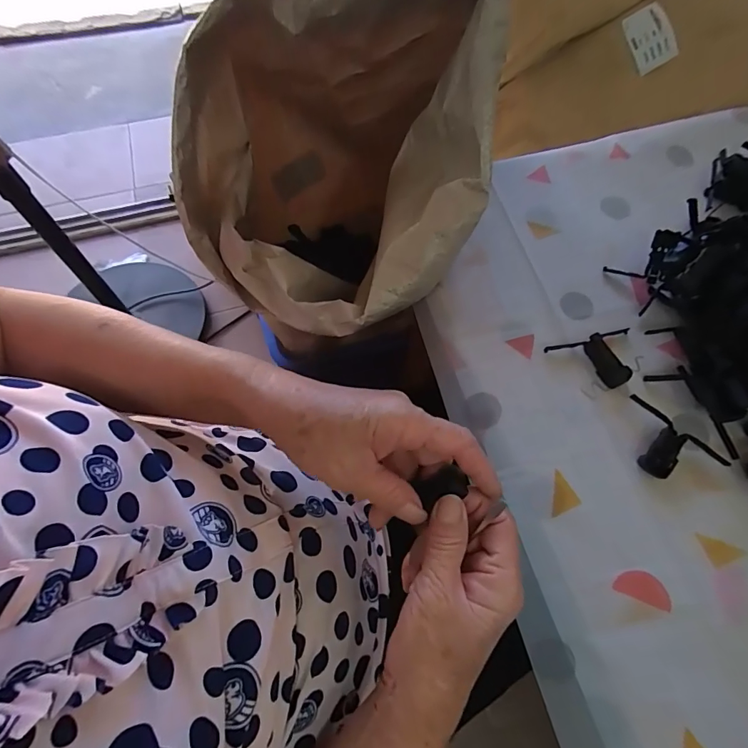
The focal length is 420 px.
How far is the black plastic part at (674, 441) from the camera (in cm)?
34.5
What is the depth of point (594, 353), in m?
0.368
